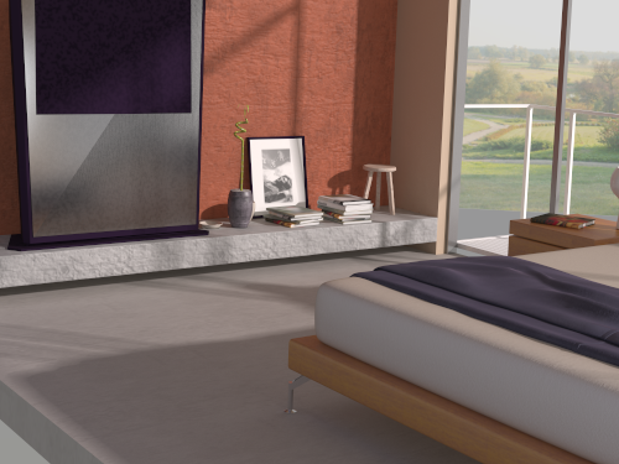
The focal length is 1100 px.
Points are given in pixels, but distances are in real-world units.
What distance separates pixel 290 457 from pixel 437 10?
4.39 m

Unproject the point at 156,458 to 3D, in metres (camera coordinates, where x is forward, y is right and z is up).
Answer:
(4.11, -0.55, -0.82)

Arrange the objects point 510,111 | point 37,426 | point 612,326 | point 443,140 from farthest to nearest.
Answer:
point 510,111
point 443,140
point 37,426
point 612,326

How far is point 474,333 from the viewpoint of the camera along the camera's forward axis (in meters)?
3.78

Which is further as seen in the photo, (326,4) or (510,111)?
(510,111)

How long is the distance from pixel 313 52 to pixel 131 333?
112 inches

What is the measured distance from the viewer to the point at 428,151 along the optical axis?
7.88m

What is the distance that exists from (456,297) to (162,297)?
264 cm

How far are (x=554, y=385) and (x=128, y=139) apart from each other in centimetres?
378

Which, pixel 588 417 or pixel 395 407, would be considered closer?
pixel 588 417

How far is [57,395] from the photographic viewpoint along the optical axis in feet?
15.6

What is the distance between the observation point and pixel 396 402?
400cm

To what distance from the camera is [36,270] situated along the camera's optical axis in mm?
6252

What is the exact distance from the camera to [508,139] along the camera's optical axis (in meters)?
24.4

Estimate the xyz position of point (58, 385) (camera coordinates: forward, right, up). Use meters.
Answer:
(4.88, -1.07, -0.66)

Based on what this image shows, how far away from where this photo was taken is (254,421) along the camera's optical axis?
4.51 meters

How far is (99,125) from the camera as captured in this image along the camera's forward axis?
6444 mm

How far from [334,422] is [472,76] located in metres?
20.5

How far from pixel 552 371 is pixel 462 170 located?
21.5 metres

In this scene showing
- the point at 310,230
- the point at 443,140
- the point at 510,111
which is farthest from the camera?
the point at 510,111

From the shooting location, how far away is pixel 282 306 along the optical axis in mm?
6328

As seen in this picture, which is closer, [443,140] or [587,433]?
[587,433]

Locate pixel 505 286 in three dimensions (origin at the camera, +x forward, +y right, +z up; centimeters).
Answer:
(434, 78, -22)
